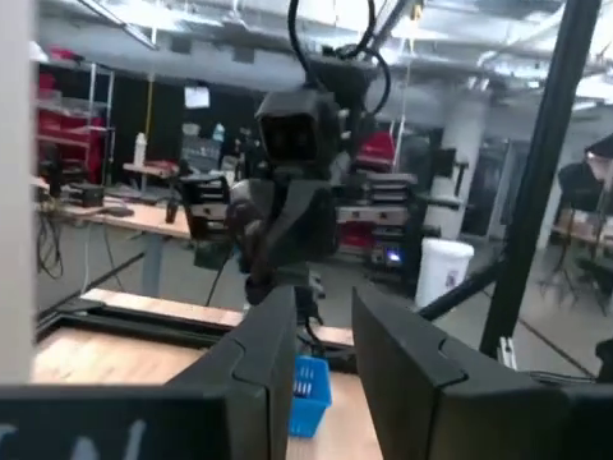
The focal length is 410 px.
Looking through the camera, the spot at (561, 276) is about 4.55 metres away.
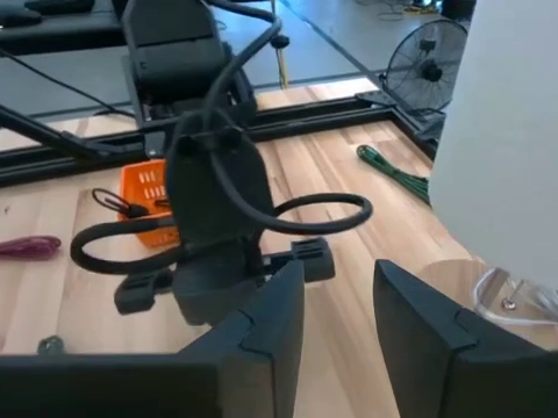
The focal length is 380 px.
Looking through the camera, the spot at (408, 86) is about 2.32 metres away.
